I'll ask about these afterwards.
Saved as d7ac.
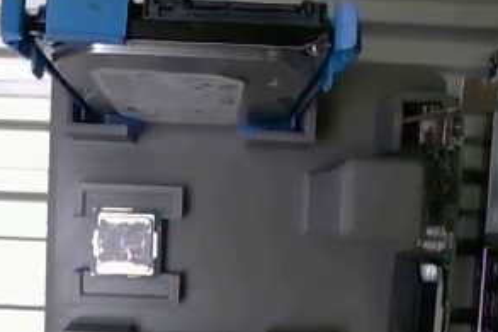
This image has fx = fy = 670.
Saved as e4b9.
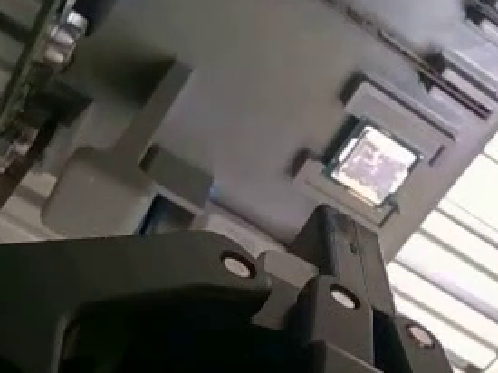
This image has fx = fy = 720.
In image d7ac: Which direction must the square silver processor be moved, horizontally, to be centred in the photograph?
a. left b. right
b.
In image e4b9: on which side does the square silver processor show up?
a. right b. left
a.
